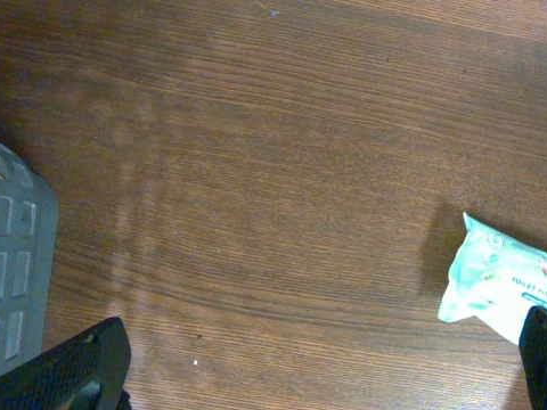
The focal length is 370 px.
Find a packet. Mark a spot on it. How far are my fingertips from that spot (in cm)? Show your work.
Where the fingertips would meet: at (313, 336), depth ≈ 9.5 cm
Packet: at (509, 278), depth ≈ 26.5 cm
Ahead = object depth - fingertip depth = 26.5 - 9.5 = 17.0 cm
Right of the fingertips ≈ 14.0 cm
Down from the fingertips ≈ 1.9 cm
Distance = √(ahead² + right² + down²) = √(17.0² + 14.0² + 1.9²) = 22.1 cm
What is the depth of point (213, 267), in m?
0.287
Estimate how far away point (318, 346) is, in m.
0.284
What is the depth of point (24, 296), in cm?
24.0
